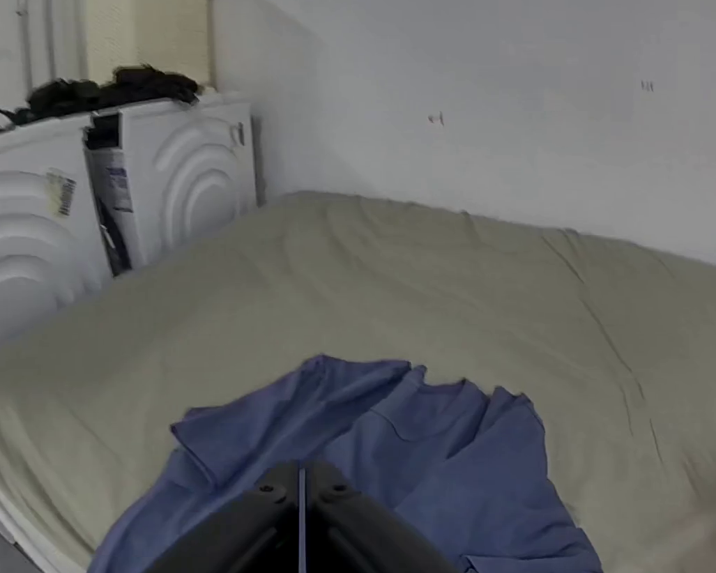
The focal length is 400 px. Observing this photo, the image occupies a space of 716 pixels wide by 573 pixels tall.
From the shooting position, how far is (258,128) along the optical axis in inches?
53.42

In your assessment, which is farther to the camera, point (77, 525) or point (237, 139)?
point (237, 139)

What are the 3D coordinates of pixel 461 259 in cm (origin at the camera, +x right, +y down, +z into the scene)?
(21.6, -5.5, 80.7)

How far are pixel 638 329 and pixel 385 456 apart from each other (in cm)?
52.5

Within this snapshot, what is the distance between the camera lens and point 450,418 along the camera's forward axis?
0.417 m

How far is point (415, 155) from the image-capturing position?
3.997 ft

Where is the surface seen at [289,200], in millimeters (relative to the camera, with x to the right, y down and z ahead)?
(-199, -257, 1149)

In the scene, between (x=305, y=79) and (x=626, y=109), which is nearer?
(x=626, y=109)

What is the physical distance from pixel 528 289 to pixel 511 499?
18.37 inches

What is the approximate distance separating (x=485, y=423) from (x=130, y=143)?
0.869 metres

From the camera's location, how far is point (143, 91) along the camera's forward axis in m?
0.803

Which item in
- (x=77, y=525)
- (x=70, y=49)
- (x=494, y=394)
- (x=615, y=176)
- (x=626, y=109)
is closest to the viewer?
(x=77, y=525)

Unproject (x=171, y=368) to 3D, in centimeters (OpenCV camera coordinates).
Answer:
(-24.0, 10.7, 46.7)

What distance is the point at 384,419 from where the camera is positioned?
0.388 m

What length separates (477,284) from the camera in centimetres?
70.6

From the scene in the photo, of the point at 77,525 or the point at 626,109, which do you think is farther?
the point at 626,109

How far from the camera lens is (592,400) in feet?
1.452

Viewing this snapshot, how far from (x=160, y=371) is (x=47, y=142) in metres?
0.513

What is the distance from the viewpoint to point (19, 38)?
0.941 meters

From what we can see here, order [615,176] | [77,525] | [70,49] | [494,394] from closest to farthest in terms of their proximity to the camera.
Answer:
[77,525]
[494,394]
[615,176]
[70,49]

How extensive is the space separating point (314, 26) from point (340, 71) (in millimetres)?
183

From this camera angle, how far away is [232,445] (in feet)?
1.173

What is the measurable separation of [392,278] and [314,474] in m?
0.626
